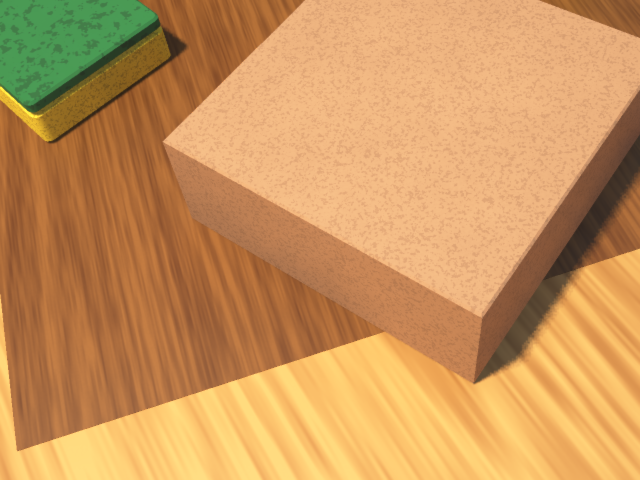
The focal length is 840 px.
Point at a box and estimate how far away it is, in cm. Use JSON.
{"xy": [415, 157], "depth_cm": 26.4}
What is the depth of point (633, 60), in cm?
27.8
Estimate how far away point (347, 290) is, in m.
0.28
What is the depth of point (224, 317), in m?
0.29
